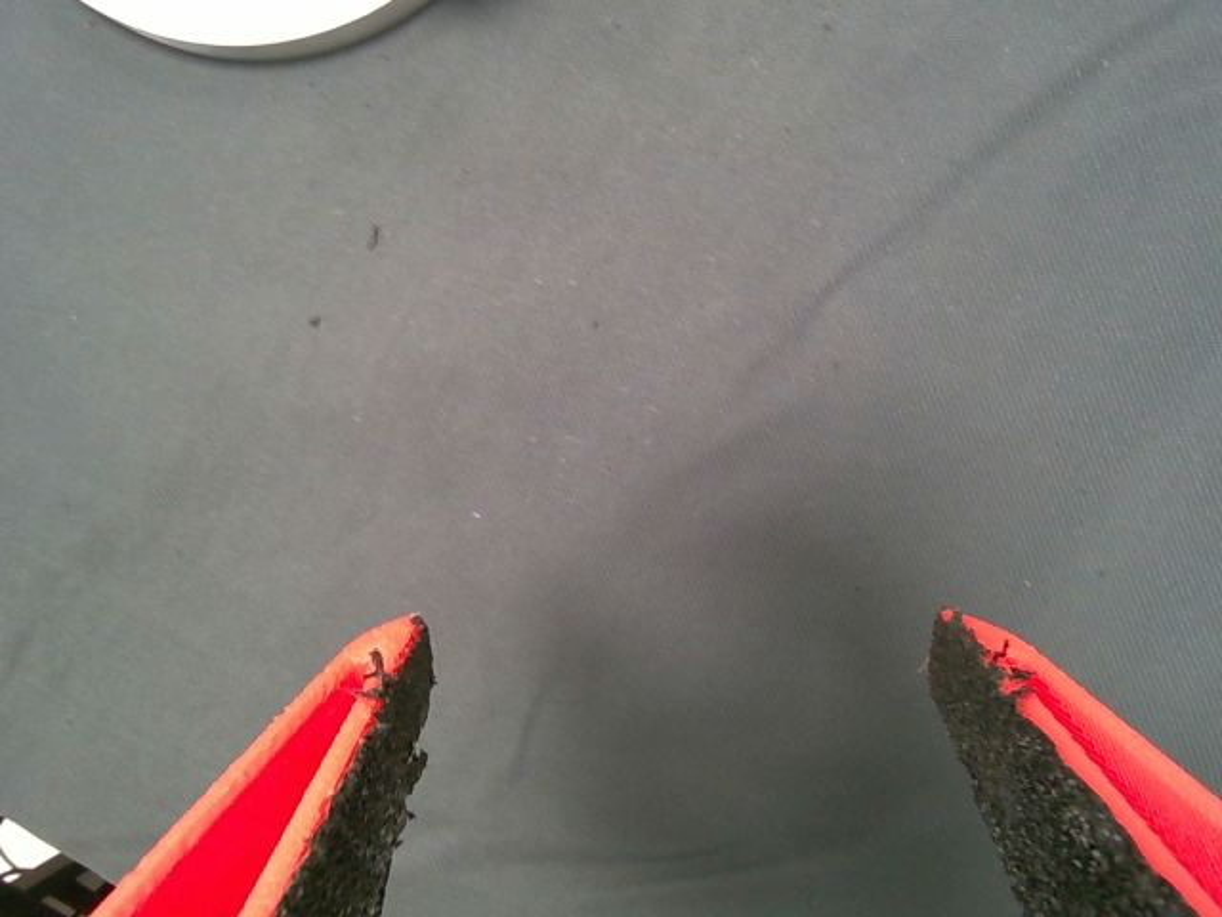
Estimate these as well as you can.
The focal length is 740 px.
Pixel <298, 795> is 9.7 centimeters above the table.
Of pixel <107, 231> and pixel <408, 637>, pixel <107, 231> is lower.
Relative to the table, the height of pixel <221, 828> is 10.3 centimeters.
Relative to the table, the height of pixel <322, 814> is 9.9 centimeters.
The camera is 15.8 centimeters above the table.
